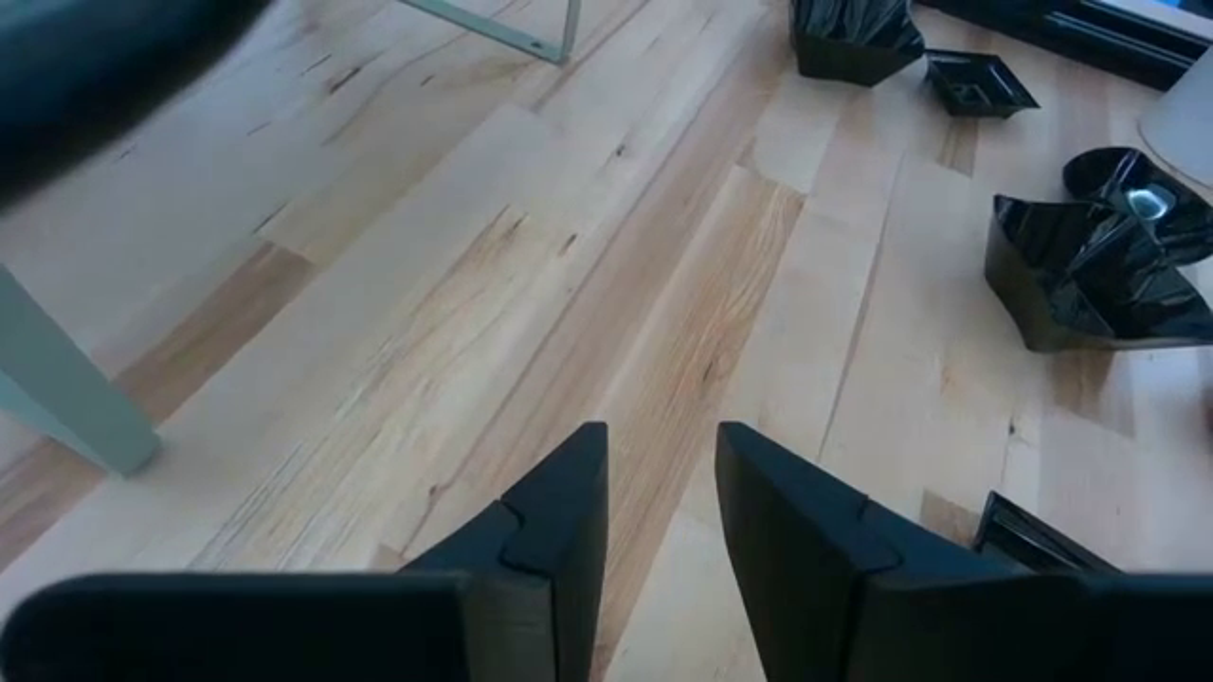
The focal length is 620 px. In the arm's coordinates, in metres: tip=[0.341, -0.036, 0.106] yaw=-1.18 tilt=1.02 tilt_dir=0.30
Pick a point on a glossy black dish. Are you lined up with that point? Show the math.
Glossy black dish: at (978, 88)
Going straight down, the gripper lands at: (597, 622)
Error right in the image ≈ 0.259 m
Error up in the image ≈ 0.348 m
Image right, in the arm's axes = (cos(yaw), sin(yaw)) = (cos(-1.18), sin(-1.18)) = (0.381, -0.925)
Image up, in the arm's axes = (-sin(yaw), cos(yaw)) = (0.925, 0.381)
Move = error right · image right + error up · image up = 0.259 · (0.381, -0.925) + 0.348 · (0.925, 0.381) = (0.421, -0.107) m
Goal = tip + move = (0.341, -0.036) + (0.421, -0.107) = (0.762, -0.143) m
Length of the move = √(0.421² + (-0.107)²) = 0.434 m
Lined up (within 0.02 m)? 0.434 ≥ 0.02, so no
